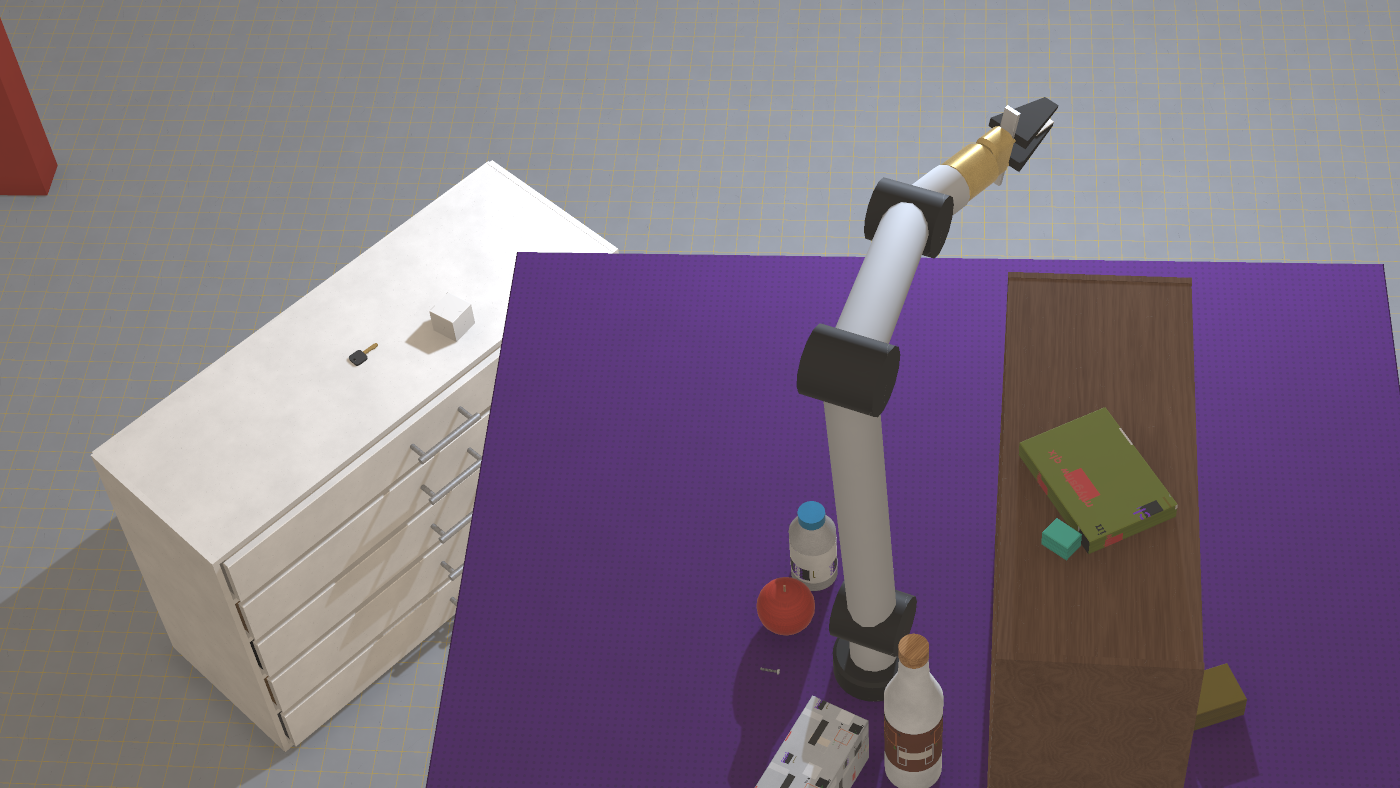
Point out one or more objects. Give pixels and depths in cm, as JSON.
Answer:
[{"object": "box", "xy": [1097, 480], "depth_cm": 216.3}]

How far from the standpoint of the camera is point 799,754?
246.8 cm

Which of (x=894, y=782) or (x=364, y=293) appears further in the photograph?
(x=364, y=293)

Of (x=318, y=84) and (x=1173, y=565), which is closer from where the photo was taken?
(x=1173, y=565)

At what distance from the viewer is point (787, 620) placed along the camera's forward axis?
2.610m

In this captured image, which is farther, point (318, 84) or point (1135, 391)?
point (318, 84)

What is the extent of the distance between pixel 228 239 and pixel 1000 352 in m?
1.822

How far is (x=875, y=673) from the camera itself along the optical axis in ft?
8.434

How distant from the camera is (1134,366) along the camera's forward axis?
226.8 cm

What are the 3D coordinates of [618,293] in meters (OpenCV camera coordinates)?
(-0.101, -0.125, 2.984)

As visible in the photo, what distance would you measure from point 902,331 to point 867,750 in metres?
0.596

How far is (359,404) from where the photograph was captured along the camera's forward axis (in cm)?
335.4

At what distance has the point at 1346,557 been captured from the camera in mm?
2666

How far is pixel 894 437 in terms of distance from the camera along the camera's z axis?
2813 mm

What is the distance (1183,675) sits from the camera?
2065 mm

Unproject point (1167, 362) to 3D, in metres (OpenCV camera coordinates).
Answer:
(0.441, -0.030, 2.269)

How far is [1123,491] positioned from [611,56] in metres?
2.489

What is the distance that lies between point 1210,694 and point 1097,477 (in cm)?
47.3
